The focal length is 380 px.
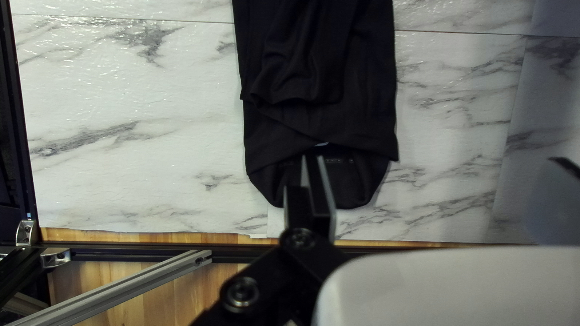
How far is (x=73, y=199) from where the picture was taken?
19.22 inches

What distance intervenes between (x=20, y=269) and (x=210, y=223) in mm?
233

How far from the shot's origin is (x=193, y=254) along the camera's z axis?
19.50 inches

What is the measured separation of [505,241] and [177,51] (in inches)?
20.13

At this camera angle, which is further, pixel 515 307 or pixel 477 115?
pixel 477 115

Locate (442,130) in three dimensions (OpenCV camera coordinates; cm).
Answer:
(19.5, -4.2, 50.7)

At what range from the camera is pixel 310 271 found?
0.10 metres

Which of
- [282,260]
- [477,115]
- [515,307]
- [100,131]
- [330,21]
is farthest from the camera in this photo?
[477,115]

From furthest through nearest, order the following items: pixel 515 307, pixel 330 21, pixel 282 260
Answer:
pixel 330 21 > pixel 282 260 > pixel 515 307

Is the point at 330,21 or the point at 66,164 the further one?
the point at 66,164

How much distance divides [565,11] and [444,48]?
0.486ft

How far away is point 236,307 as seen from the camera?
9.1cm

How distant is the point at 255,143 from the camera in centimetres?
47.5

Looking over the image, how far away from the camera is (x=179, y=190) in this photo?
498mm

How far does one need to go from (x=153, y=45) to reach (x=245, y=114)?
5.35 inches

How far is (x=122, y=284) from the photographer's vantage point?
425 millimetres

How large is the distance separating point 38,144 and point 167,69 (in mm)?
191

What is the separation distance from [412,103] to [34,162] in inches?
19.14

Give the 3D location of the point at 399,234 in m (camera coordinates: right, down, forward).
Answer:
(0.151, 0.099, 0.542)

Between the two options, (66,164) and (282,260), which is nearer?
(282,260)

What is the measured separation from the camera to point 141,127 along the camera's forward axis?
47.1 centimetres

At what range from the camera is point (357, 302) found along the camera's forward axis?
7.2cm

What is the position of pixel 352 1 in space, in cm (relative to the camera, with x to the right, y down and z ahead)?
(6.7, -17.7, 42.5)
